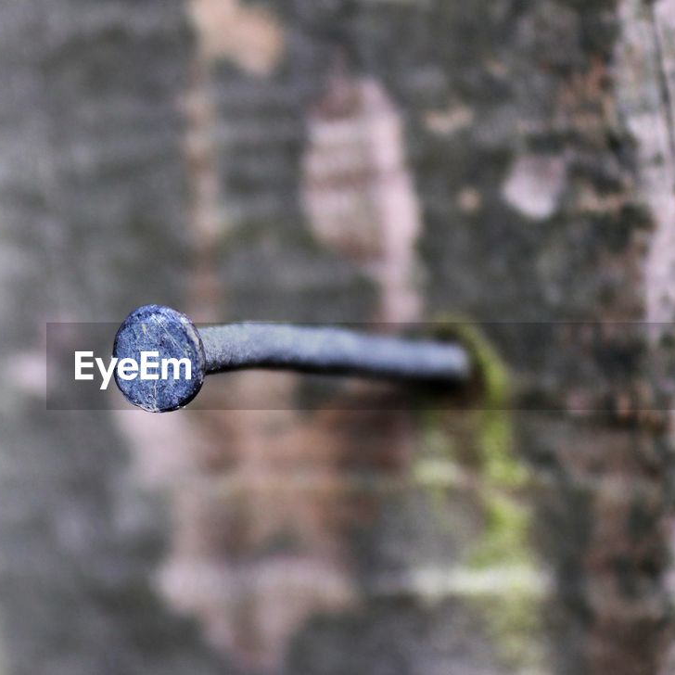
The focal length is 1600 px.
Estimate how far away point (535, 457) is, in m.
0.170
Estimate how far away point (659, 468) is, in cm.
16.4
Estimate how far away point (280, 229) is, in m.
0.179
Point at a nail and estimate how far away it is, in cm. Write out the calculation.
Position in the image: (270, 355)
Endpoints: (113, 351), (469, 359)
Size in pixels = √((469 − 113)² + (359 − 351)²) = 356 px
Actual size ≈ 3.2 cm
Depth = focal length × actual size ÷ size in pixels = 1600 × 3.2 ÷ 356 = 14.4 cm
